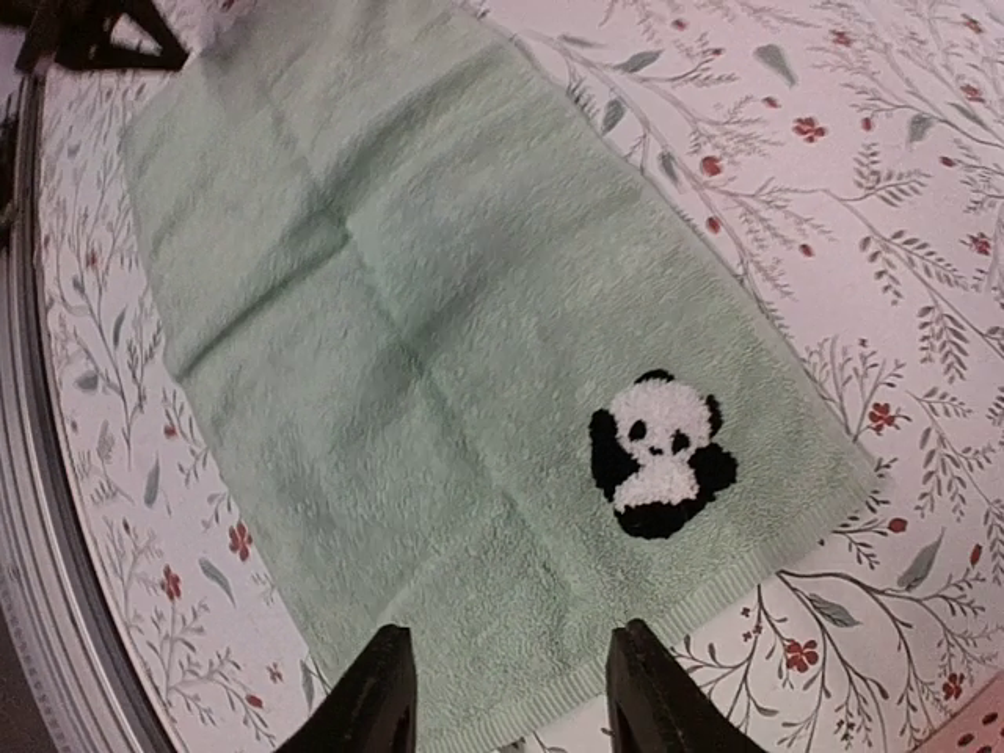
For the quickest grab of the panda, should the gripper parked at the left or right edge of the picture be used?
right
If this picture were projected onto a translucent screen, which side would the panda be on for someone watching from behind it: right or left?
left
